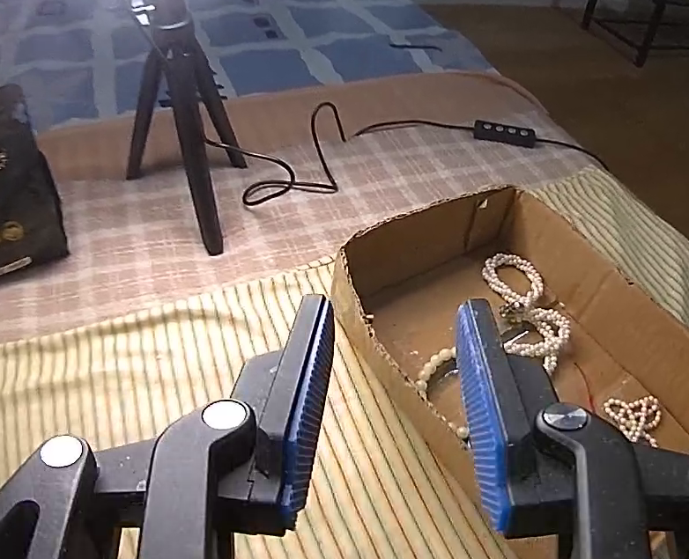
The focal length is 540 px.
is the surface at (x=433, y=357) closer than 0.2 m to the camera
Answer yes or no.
no
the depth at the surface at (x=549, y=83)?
1.437 m
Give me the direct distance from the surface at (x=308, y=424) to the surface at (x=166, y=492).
0.030 m
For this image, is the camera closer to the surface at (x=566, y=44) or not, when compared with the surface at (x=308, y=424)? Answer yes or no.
no
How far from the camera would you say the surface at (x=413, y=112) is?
0.588 m
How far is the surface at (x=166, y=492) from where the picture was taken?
0.069 m
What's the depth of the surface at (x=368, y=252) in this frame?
0.366 m
